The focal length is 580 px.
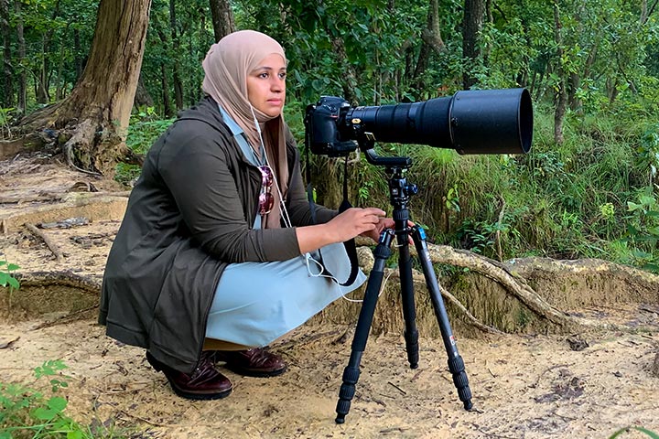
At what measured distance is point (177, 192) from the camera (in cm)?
186

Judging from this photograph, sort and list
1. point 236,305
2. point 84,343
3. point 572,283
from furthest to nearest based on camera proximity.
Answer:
point 572,283
point 84,343
point 236,305

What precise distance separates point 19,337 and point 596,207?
14.8 feet

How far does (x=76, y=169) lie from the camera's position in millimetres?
5727

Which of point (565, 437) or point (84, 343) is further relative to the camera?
point (84, 343)

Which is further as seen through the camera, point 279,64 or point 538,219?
point 538,219

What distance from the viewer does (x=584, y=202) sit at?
5098 millimetres

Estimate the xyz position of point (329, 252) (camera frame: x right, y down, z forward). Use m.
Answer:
(0.00, 0.12, 2.07)

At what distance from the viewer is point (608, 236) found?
4781 mm

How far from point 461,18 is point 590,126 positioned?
10.3ft

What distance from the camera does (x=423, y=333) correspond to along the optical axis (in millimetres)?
2775

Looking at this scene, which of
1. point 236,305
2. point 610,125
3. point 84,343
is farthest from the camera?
point 610,125

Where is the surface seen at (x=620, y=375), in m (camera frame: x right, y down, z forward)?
(1.12, 0.60, 2.25)

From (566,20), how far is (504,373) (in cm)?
490

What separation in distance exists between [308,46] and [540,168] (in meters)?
2.58

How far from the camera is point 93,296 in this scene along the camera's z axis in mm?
2943

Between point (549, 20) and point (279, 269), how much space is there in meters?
6.72

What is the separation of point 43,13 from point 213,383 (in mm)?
11404

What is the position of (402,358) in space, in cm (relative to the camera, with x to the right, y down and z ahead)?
(32, 60, 254)

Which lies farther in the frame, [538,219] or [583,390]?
[538,219]

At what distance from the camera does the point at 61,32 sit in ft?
40.9

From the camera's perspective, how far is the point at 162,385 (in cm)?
227

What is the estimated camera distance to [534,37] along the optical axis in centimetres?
634
